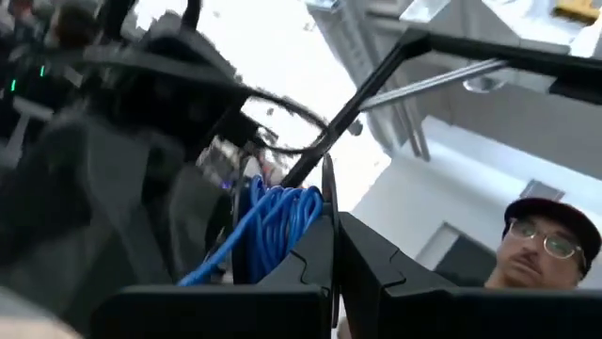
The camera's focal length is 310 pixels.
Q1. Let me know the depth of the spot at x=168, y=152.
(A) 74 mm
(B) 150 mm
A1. (B)

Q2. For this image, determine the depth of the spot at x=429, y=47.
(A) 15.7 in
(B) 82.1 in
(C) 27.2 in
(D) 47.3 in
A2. (C)

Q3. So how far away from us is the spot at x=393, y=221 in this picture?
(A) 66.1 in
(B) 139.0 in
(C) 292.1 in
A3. (B)

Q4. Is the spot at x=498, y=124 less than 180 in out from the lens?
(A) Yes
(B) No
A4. (A)

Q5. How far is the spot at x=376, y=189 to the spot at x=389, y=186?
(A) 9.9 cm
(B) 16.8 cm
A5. (B)

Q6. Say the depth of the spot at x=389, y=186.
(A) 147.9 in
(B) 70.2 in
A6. (A)

